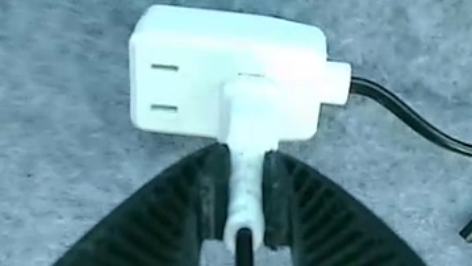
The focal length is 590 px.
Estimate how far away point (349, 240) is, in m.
0.101
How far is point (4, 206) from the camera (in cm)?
18.9
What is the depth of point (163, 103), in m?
0.154
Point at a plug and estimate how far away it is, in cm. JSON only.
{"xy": [243, 80], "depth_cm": 14.0}
